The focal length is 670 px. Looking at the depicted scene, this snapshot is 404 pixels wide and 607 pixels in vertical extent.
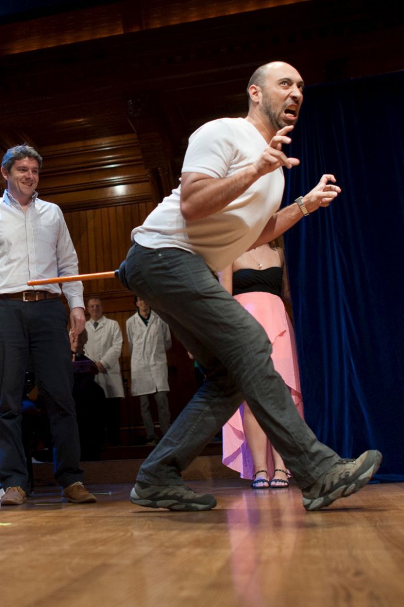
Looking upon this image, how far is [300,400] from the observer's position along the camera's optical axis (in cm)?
338

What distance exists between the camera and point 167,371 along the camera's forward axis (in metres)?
6.04

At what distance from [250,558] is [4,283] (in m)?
1.98

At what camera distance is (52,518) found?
6.04 ft

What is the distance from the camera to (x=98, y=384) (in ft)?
18.2

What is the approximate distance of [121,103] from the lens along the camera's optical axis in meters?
4.93

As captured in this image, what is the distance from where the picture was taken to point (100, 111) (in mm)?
5027

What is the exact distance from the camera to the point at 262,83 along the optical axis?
1.90m

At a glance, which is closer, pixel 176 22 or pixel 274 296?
pixel 274 296

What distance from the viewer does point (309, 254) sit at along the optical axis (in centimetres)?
352

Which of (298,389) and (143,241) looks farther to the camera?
(298,389)

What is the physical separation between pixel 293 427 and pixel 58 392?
4.23 feet

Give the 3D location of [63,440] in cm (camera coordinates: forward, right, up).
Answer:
(261, -54, -53)

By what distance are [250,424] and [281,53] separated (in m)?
2.28

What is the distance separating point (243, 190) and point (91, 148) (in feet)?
17.0

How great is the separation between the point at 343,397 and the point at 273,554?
2.40m

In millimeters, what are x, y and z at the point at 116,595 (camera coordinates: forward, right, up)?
(808, -102, -351)

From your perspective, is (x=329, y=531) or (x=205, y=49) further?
(x=205, y=49)

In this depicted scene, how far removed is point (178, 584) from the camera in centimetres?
85

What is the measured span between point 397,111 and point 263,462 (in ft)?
6.40

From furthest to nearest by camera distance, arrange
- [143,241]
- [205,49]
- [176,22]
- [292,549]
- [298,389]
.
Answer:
1. [176,22]
2. [205,49]
3. [298,389]
4. [143,241]
5. [292,549]

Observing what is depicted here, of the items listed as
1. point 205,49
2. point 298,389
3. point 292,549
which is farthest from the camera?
point 205,49

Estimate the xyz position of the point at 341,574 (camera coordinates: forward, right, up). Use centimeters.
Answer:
(86, 18, -35)
